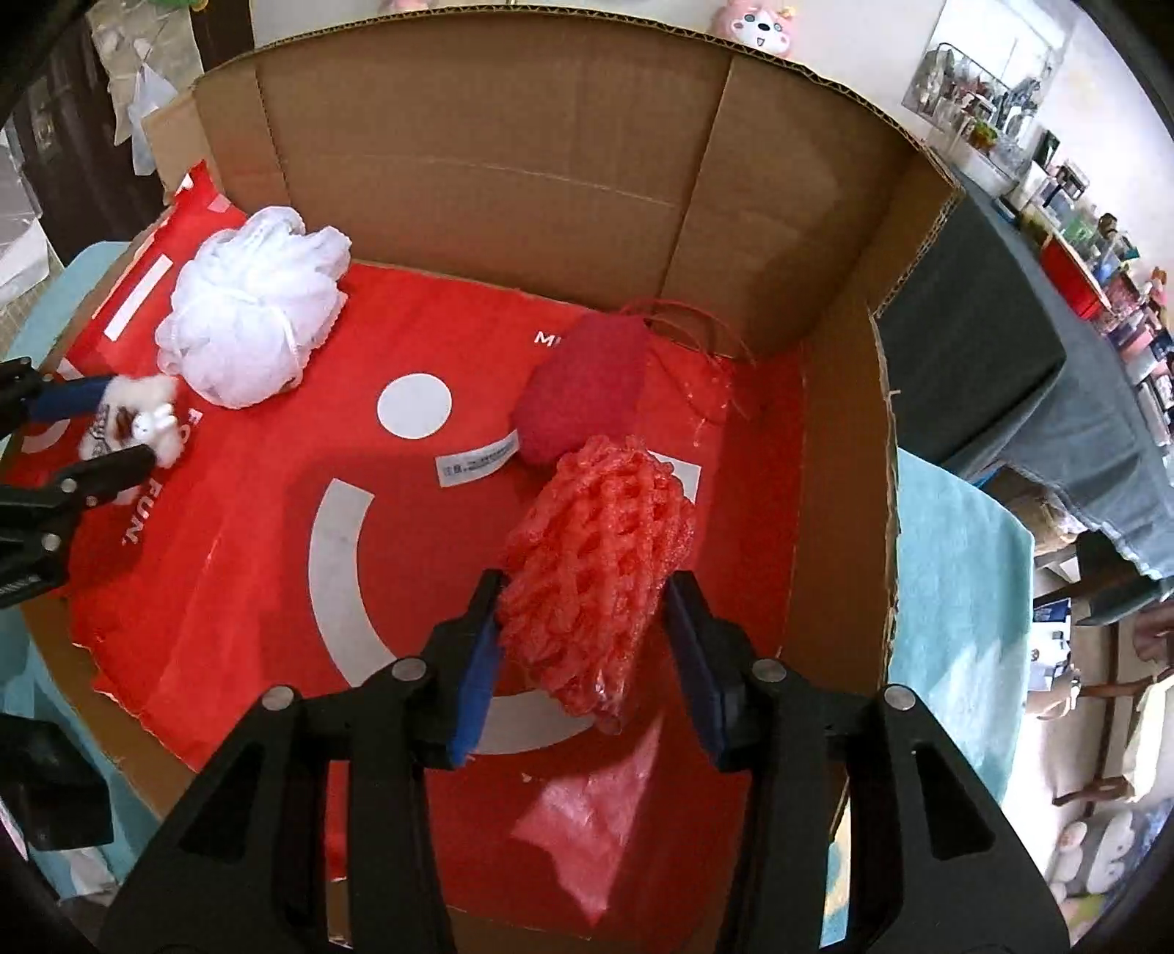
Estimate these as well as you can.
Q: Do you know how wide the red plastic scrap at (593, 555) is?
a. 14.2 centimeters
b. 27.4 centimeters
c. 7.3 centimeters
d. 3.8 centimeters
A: d.
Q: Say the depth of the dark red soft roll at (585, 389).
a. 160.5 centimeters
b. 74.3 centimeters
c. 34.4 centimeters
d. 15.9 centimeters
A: d.
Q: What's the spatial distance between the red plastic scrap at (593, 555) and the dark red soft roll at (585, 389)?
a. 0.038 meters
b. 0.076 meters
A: b.
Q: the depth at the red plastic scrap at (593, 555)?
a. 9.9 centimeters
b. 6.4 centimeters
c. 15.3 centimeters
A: a.
